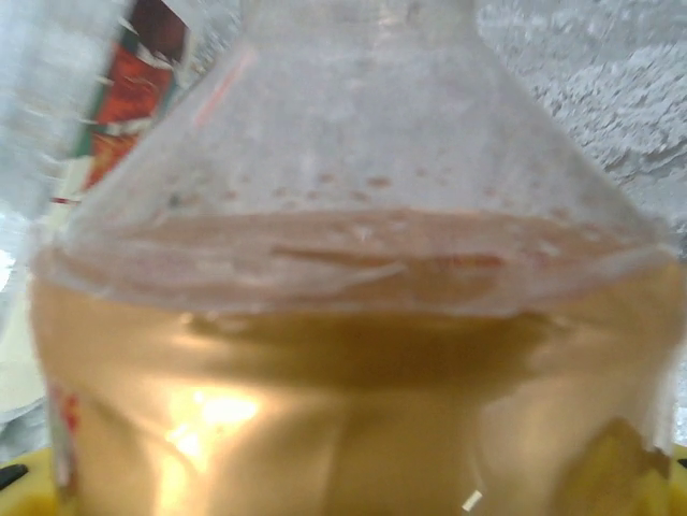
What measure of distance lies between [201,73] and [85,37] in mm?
44

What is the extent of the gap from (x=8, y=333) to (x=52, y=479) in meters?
0.125

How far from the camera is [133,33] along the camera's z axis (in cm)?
14.9

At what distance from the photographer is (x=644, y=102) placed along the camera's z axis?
0.475 ft

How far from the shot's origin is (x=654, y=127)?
0.145m

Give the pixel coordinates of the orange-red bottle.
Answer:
[354, 356]

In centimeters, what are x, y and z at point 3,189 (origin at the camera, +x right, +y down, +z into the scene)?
(-12.5, -2.5, 15.2)

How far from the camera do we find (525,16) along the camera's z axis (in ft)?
0.476

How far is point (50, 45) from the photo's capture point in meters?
0.150

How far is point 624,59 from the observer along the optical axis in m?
0.145

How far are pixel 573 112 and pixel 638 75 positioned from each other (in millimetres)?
25

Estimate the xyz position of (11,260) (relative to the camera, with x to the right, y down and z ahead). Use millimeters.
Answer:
(-123, 1, 153)

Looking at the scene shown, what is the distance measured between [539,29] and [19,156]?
19.2 centimetres

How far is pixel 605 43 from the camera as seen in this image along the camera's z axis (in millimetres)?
145

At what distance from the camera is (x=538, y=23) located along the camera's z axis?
0.145m
